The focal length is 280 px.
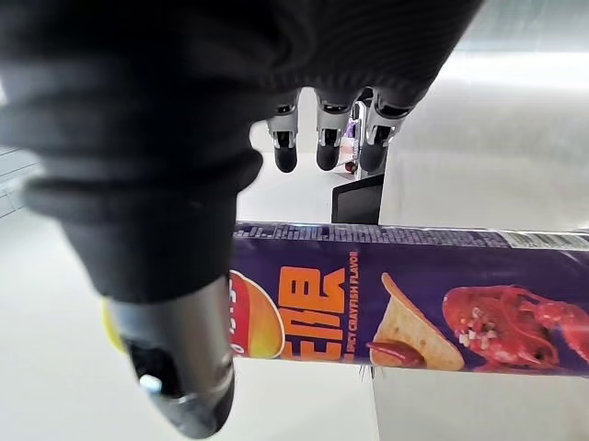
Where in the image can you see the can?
[414,298]

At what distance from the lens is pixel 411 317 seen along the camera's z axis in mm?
93

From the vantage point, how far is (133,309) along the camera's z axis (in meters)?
0.060

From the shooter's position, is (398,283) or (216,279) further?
(398,283)

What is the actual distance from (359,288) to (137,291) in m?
0.067

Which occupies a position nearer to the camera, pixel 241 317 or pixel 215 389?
pixel 215 389

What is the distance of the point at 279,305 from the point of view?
9.6cm

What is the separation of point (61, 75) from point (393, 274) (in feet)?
0.312

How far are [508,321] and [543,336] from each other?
12 mm

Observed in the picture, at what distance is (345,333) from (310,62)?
81 millimetres

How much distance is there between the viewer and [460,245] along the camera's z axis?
99 millimetres

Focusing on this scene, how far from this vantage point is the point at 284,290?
0.096 meters

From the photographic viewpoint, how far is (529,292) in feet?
0.296

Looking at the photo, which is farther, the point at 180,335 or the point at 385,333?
the point at 385,333

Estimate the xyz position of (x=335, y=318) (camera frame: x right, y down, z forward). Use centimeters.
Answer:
(1.7, 3.0, 9.5)

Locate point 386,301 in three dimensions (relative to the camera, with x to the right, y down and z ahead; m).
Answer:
(0.033, 0.024, 0.094)

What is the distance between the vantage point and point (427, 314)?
3.64 inches

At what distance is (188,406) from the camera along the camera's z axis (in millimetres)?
73
